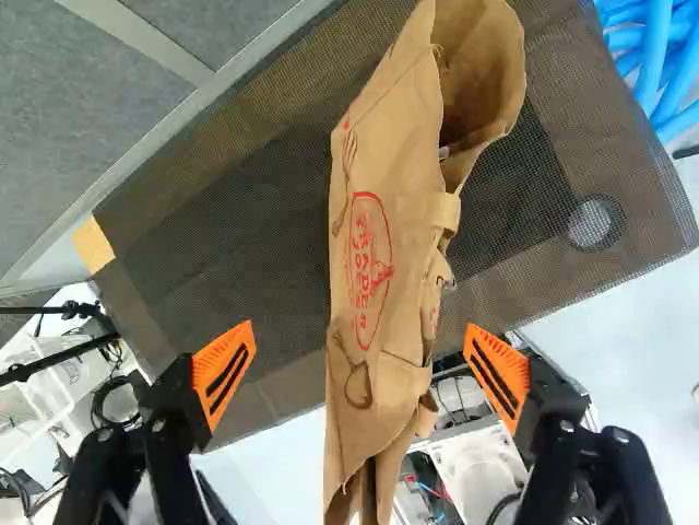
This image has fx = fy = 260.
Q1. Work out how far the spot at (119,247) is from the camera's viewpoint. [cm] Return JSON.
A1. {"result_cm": 58.5}

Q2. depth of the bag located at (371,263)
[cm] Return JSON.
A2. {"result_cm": 28.3}

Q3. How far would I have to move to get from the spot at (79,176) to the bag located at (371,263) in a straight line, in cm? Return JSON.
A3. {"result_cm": 63.8}

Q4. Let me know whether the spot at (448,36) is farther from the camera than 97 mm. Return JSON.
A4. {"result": true}

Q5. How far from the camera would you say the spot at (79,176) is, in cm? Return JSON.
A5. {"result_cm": 50.1}

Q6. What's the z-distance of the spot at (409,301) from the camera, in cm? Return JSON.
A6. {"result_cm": 18.1}

